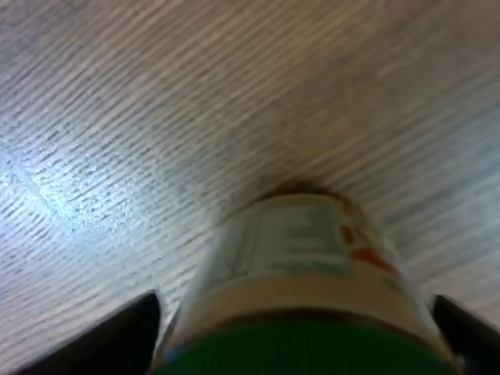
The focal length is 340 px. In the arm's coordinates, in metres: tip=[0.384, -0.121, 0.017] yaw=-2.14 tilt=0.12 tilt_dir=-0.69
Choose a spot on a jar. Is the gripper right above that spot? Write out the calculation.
Jar: at (298, 259)
Where the gripper would land: (293, 261)
Offset right in the image ≈ 0.001 m
Offset up in the image ≈ 0.024 m
Image right, in the arm's axes = (cos(yaw), sin(yaw)) = (cos(-2.14), sin(-2.14)) = (-0.539, -0.842)
Image up, in the arm's axes = (-sin(yaw), cos(yaw)) = (0.842, -0.539)
Move = offset right × image right + offset up × image up = 0.001 × (-0.539, -0.842) + 0.024 × (0.842, -0.539) = (0.020, -0.014) m
Goal = tip + move = (0.384, -0.121) + (0.020, -0.014) = (0.404, -0.135) m
Distance to move = √(0.020² + (-0.014)²) = 0.024 m
Lined up (within 0.02 m)? 0.024 ≥ 0.02, so no
